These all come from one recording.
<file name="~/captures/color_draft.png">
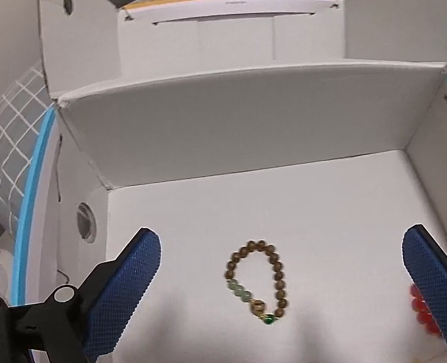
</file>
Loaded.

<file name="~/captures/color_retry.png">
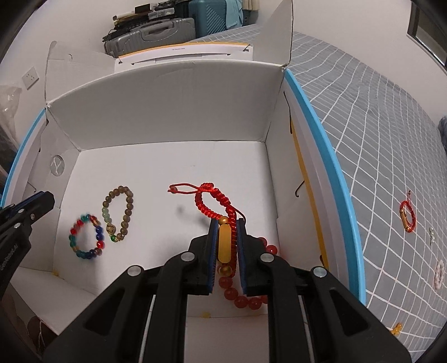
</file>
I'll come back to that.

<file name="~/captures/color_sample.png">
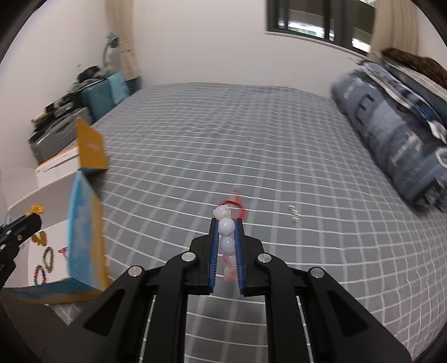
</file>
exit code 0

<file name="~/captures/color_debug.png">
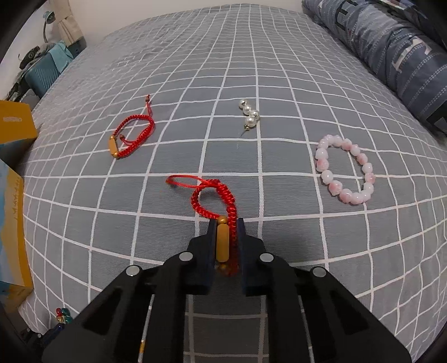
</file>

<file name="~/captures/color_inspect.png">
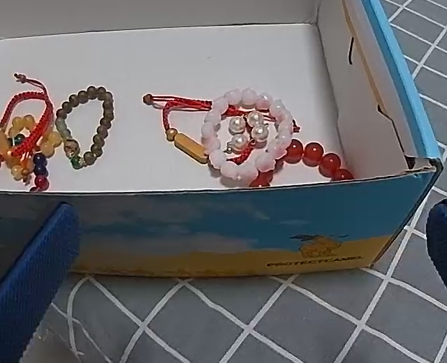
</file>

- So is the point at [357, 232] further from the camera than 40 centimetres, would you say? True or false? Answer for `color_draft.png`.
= false
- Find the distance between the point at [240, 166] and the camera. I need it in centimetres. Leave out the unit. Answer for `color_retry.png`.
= 21.6
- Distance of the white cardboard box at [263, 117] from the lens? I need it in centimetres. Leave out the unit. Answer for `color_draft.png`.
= 23.4
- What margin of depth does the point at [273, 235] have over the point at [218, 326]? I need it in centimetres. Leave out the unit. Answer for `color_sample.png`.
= 12.0
